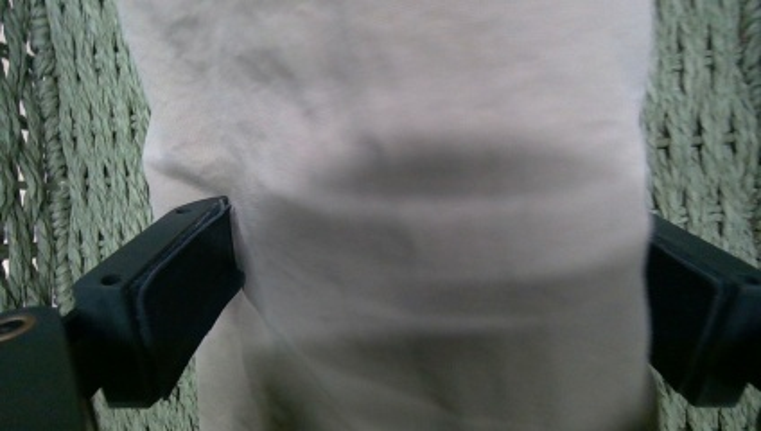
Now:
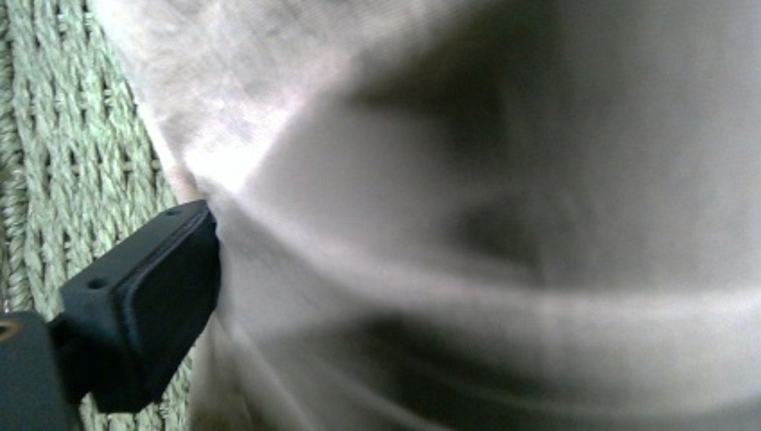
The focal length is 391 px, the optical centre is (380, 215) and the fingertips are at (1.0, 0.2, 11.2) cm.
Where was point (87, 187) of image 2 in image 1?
[117, 196]
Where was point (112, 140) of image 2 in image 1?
[137, 157]
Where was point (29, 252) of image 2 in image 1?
[71, 249]
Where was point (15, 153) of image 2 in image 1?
[60, 168]
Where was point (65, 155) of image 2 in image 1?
[100, 169]
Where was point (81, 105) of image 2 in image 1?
[113, 128]
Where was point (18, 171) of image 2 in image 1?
[63, 182]
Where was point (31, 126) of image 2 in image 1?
[73, 146]
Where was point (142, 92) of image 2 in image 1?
[154, 116]
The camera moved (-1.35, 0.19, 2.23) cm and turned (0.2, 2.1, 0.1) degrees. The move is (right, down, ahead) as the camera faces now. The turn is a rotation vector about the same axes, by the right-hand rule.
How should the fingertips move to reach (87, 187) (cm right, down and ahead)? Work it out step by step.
In image 1: (117, 196)
Lens distortion: small
Without the rotation = (117, 196) rotated by (-0.2, -2.1, -0.1) degrees = (96, 197)
Shift in y = 197 - 187 = 10 px
Pixels from centre = 197 - 215 = -18 px
Depth = (focal length * move down - pixels from centre * move ahead) / shift = (391 * 0.19 - (-18) * 2.23) / 10 = (74.29 - (-40.14)) / 10 = 114.43 / 10 = 11.4 cm
Right of the camera ~ -8.7 cm
Down from the camera ~ -0.8 cm
Offset = (right, down, depth) - fingertips = (-8.7, -0.8, 11.4) - (1.0, 0.2, 11.2) = (-9.7, -1.0, 0.2) cm
Would the fingertips close on that exact spot? no
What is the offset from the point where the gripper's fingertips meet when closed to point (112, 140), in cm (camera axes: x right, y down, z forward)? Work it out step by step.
In image 1: (137, 157)
Lens distortion: small
Without the rotation = (137, 157) rotated by (-0.2, -2.1, -0.1) degrees = (117, 157)
Shift in y = 157 - 140 = 17 px
Pixels from centre = 157 - 215 = -58 px
Depth = (focal length * move down - pixels from centre * move ahead) / shift = (391 * 0.19 - (-58) * 2.23) / 17 = (74.29 - (-129.34)) / 17 = 203.63 / 17 = 12.0 cm
Right of the camera = (x - centre x) * depth / focal length = (112 - 380) * 12.0 / 391 = -8.2 cm
Down from the camera = (y - centre y) * depth / focal length = (140 - 215) * 12.0 / 391 = -2.3 cm
Offset = (right, down, depth) - fingertips = (-8.2, -2.3, 12.0) - (1.0, 0.2, 11.2) = (-9.2, -2.5, 0.8) cm
Would the fingertips close on that exact spot? no
